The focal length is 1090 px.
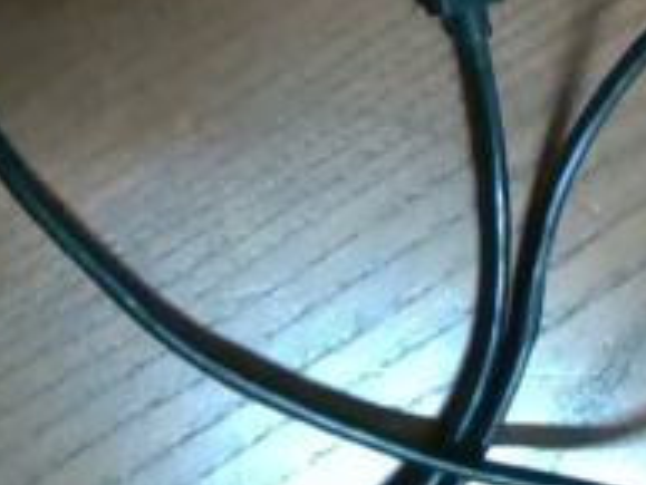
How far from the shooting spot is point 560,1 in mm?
202

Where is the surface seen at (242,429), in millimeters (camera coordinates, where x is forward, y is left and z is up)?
(204, 14, -34)

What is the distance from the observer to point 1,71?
18.9 centimetres

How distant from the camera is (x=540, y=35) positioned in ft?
0.664

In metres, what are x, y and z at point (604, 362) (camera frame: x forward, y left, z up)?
(0.214, -0.057, -0.024)

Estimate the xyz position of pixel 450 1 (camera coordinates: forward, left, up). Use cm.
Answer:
(19.2, -2.3, 4.3)

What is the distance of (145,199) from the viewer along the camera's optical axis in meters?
0.195

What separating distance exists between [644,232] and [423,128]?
5.0 centimetres

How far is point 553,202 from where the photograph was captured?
0.205 metres

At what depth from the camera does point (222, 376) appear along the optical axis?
200 millimetres

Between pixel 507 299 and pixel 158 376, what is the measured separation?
6.5 cm

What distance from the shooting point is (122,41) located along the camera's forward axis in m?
0.191

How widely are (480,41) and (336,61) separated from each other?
27 mm

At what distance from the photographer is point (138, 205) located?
0.640 ft

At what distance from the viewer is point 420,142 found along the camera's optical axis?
0.661 ft

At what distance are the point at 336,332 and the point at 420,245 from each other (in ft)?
0.073

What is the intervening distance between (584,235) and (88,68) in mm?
96

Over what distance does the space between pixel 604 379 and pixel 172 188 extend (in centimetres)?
9.2
